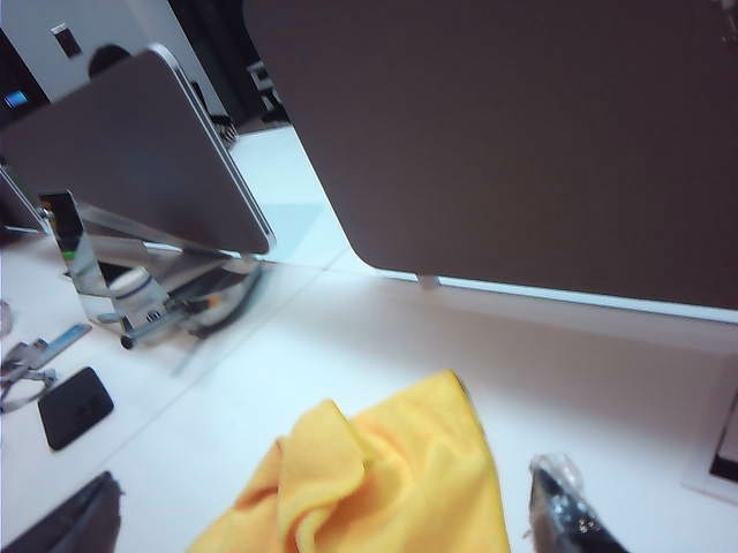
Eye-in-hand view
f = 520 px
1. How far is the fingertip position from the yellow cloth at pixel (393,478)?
12 in
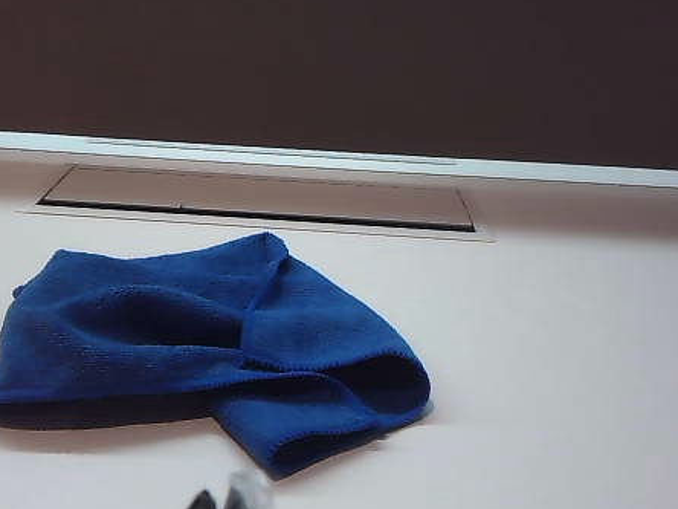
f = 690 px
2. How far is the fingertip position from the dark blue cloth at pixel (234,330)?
11 in
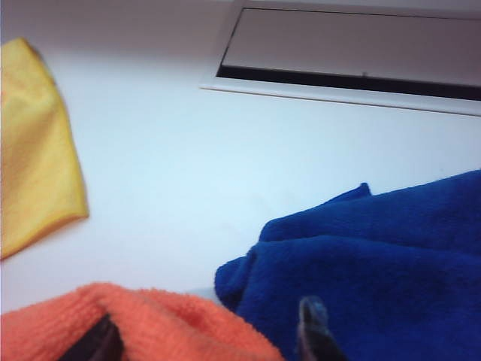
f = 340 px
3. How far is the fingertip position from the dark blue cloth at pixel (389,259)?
5 in
